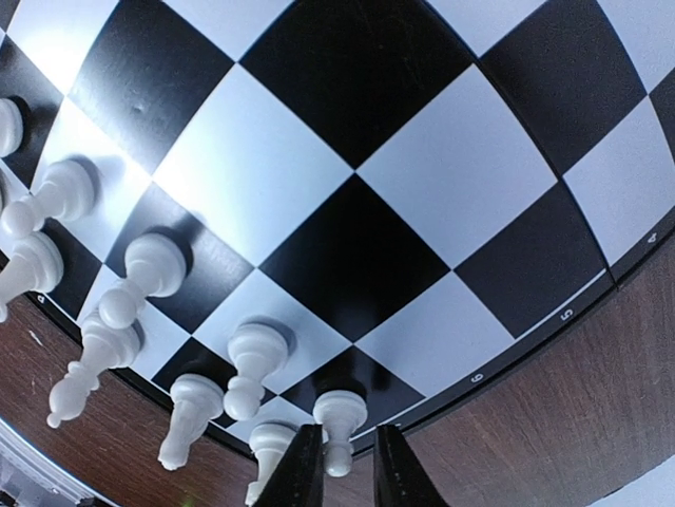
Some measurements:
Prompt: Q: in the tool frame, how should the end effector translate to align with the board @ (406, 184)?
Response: 1.1 cm right; 7.1 cm up

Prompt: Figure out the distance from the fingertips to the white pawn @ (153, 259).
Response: Approximately 7.1 cm

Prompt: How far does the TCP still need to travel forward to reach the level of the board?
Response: Approximately 0.7 cm

